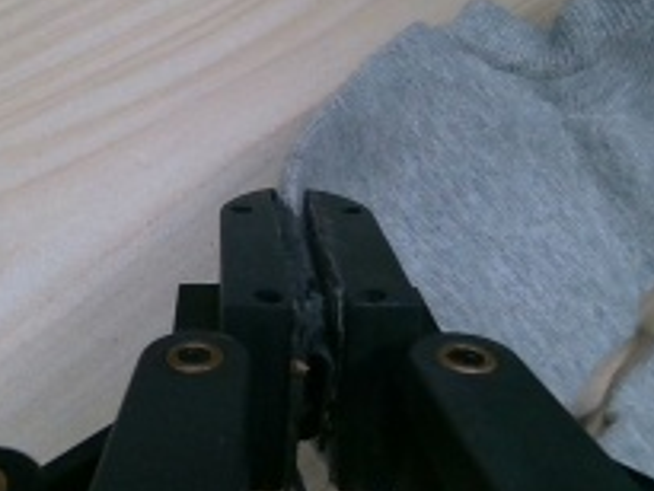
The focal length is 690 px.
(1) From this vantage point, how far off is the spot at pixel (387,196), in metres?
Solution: 0.157 m
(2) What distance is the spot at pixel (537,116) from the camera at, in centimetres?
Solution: 17.6 cm
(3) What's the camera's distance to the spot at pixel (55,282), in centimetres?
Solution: 15.0 cm
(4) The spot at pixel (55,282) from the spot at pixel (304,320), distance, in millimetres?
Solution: 86 mm
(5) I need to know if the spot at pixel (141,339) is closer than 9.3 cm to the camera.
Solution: no
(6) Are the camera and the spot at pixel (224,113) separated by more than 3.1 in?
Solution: yes
